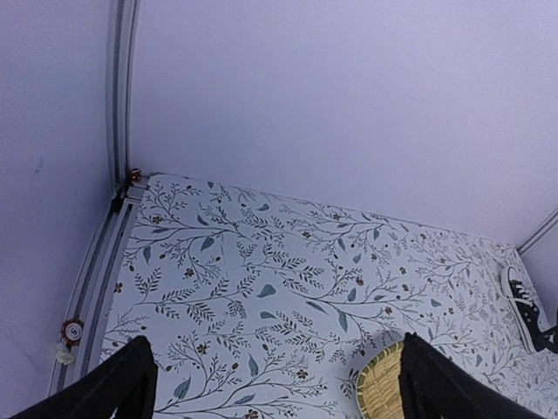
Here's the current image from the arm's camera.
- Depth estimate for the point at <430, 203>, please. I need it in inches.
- 24.6 in.
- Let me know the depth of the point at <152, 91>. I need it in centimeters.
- 40.5 cm.
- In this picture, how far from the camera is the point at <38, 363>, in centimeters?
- 24.4 cm.
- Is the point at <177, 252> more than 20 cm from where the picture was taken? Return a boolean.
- True
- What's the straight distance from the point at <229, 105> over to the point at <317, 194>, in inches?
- 9.9 in.
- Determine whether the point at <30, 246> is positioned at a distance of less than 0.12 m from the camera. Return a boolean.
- False
